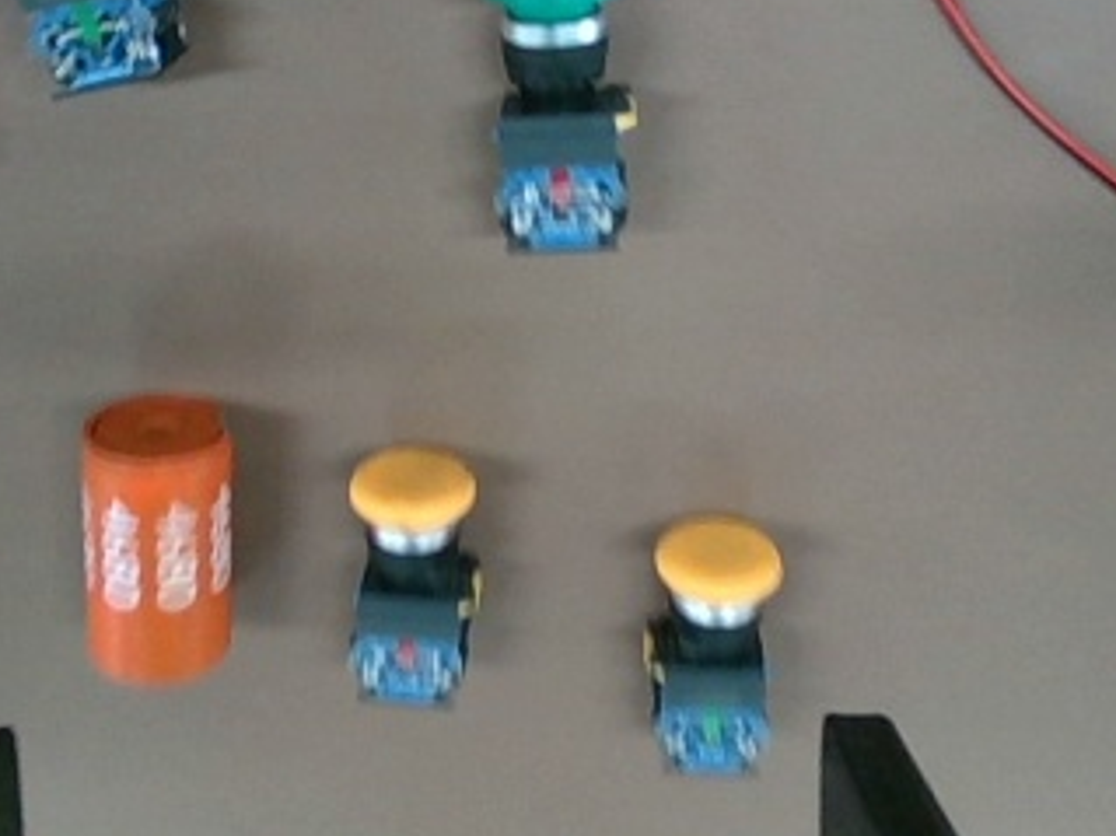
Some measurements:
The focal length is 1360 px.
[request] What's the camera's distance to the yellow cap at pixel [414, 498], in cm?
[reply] 41.4
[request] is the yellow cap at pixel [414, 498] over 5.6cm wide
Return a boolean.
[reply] false
